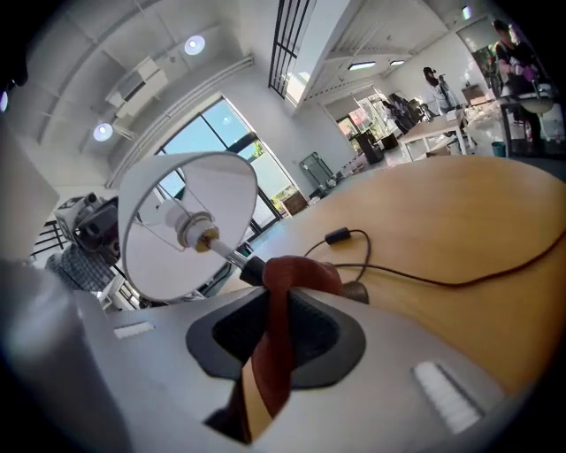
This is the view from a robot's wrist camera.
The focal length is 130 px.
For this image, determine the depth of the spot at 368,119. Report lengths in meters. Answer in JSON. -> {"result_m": 3.67}
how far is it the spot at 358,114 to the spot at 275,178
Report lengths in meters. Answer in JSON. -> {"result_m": 3.91}
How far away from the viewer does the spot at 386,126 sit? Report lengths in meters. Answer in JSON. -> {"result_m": 3.74}
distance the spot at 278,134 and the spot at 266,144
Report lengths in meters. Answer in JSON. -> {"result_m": 0.43}
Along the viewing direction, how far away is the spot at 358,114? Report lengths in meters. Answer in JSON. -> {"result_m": 3.59}
